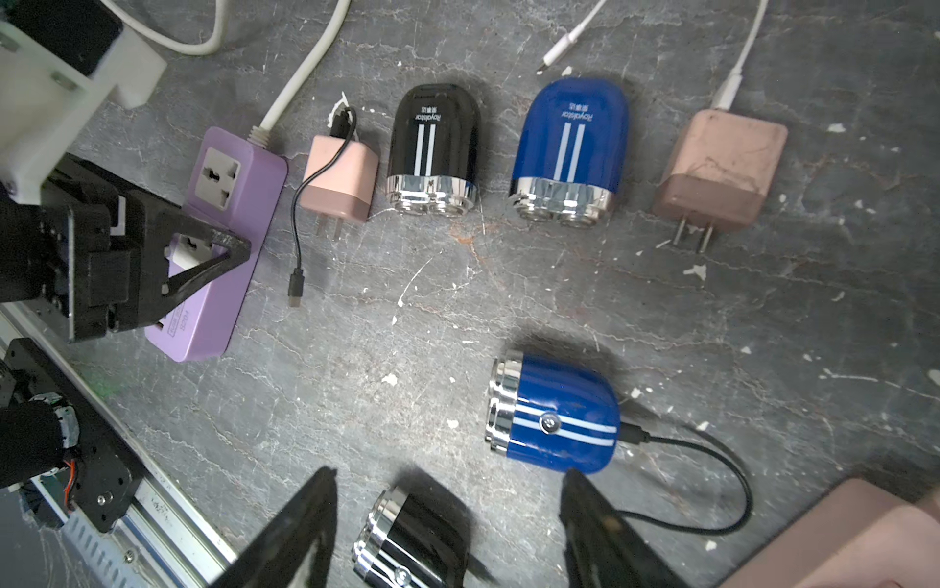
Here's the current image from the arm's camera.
(1) Should the end effector go left or right so it's aligned with the blue shaver at (553, 419)?
Solution: Right.
(2) How far does the hand need to go straight ahead to be even with the blue shaver at (553, 419)? Measure in mm.
Solution: About 66 millimeters.
